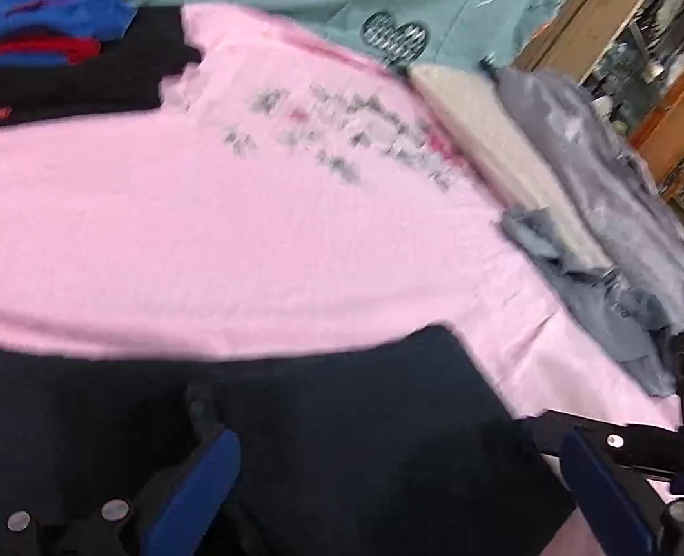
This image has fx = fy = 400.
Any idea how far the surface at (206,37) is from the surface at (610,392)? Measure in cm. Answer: 60.7 cm
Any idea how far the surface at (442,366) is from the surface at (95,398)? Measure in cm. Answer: 17.9 cm
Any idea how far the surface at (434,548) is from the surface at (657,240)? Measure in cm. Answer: 59.9 cm
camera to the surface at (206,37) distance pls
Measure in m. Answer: 0.408 m
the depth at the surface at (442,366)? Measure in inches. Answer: 8.5 in
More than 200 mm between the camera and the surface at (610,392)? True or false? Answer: true
